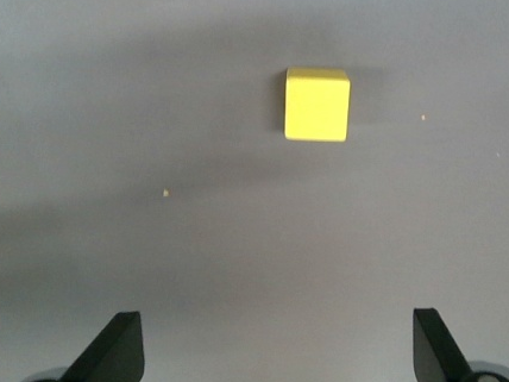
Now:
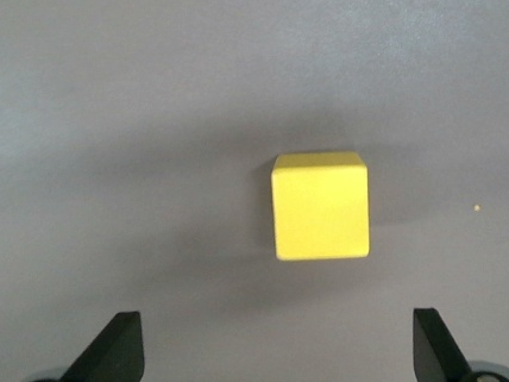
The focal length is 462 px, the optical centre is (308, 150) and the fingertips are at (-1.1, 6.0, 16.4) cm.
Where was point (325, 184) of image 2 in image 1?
[321, 90]
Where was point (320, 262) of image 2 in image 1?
[313, 142]
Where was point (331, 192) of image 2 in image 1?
[324, 96]
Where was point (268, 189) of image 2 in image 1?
[277, 92]
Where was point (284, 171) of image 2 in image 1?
[293, 79]
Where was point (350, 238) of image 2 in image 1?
[334, 129]
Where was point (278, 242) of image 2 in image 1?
[286, 126]
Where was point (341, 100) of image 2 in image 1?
[337, 25]
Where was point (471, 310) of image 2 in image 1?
[410, 186]
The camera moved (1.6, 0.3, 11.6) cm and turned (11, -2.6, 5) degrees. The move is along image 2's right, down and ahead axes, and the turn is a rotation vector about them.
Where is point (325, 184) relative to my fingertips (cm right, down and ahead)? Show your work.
Same point in image 1: (321, 90)
Lens distortion: small, but the point shifts too little to triangulate reliably
Depth by eye ≈ 24.3 cm
Right of the camera = (x − centre x) × depth ÷ focal length = (325 − 308) × 24.3 ÷ 462 = 0.9 cm
Down from the camera = (y − centre y) × depth ÷ focal length = (184 − 150) × 24.3 ÷ 462 = 1.8 cm
From the fingertips = (right, down, depth) − fingertips = (0.9, 1.8, 24.3) − (-1.1, 6.0, 16.4) = (2.0, -4.2, 7.9) cm
Between the fingers? no
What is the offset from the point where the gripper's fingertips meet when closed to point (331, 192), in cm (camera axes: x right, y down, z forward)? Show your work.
Same point in image 1: (324, 96)
Lens distortion: small
With the camera's turn undone = (324, 96) rotated by (-11, 2.6, -5) degrees = (344, 183)
Shift in x = 344 − 331 = 13 px
Pixels from centre = 344 − 308 = 36 px
Depth = (focal length × move right − pixels from centre × move ahead) ÷ shift = (462 × 1.6 − 36 × 11.6) ÷ 13 = (739.2 − 417.6) ÷ 13 = 321.6 ÷ 13 = 24.7 cm
Right of the camera = (x − centre x) × depth ÷ focal length = (331 − 308) × 24.7 ÷ 462 = 1.2 cm
Down from the camera = (y − centre y) × depth ÷ focal length = (192 − 150) × 24.7 ÷ 462 = 2.2 cm
From the fingertips = (right, down, depth) − fingertips = (1.2, 2.2, 24.7) − (-1.1, 6.0, 16.4) = (2.3, -3.8, 8.3) cm
Between the fingers? no
